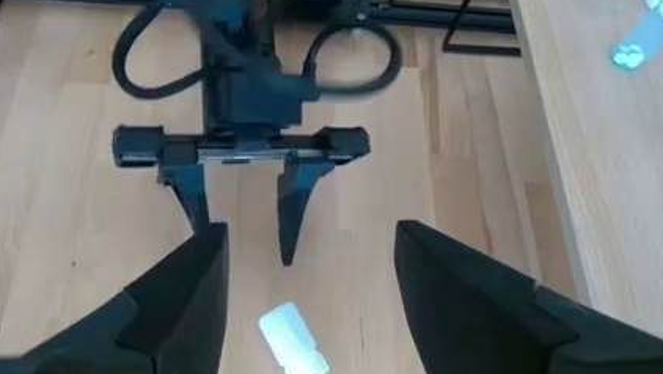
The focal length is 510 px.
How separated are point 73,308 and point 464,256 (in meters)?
0.412

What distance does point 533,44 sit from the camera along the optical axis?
0.407 meters

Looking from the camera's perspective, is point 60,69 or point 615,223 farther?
point 60,69

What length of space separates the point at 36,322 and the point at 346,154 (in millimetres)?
293

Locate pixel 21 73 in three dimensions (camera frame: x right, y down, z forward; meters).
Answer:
(-0.327, -0.120, 0.486)

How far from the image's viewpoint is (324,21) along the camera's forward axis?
1.845 feet

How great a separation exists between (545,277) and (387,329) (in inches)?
6.26

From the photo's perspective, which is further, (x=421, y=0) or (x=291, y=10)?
(x=421, y=0)

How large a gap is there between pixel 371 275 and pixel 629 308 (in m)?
0.197

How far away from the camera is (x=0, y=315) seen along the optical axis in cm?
39.6

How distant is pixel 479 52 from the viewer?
1.923 feet

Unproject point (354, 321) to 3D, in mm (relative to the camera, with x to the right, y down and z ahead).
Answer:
(18, 115, 446)

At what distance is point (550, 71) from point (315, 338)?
284mm

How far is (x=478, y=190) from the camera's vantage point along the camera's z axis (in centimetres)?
51.7

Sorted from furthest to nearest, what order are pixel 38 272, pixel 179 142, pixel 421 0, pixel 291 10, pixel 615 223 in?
pixel 421 0 > pixel 291 10 > pixel 38 272 > pixel 615 223 > pixel 179 142

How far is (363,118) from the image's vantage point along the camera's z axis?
1.738 feet

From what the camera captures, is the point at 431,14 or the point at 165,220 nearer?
the point at 165,220

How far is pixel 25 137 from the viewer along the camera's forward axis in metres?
0.460

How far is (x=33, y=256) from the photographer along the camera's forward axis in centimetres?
41.9

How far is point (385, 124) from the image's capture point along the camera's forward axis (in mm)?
531

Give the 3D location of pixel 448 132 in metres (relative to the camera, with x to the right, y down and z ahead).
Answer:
(0.119, -0.057, 0.538)

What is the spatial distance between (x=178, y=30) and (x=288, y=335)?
346mm

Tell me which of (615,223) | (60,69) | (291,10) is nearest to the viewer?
(615,223)
